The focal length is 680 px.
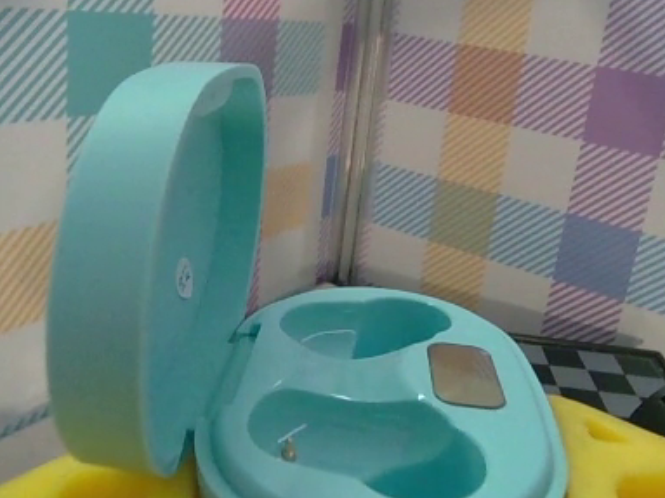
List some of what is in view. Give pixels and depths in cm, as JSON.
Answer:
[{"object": "charging case", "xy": [372, 438], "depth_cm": 7.6}]

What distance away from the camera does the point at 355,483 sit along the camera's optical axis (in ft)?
0.21

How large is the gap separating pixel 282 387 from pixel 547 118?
775mm

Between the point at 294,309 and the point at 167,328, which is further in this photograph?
the point at 294,309

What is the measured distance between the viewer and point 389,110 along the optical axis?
0.91 m

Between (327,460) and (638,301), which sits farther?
(638,301)

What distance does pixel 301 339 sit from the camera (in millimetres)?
99

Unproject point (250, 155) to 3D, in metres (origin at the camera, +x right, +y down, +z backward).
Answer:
(-0.011, -0.013, -0.097)

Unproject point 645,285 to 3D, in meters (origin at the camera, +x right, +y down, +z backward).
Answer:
(0.361, 0.042, -0.770)

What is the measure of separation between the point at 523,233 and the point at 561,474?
80.4cm

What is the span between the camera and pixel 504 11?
78.4 centimetres

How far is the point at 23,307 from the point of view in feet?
1.95

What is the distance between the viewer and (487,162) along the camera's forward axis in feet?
2.77

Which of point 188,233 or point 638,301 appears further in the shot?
point 638,301

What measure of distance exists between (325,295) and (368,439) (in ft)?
0.10

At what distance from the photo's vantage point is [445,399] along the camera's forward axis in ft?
0.25

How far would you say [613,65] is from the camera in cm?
72.9

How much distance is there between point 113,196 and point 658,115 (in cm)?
77.2
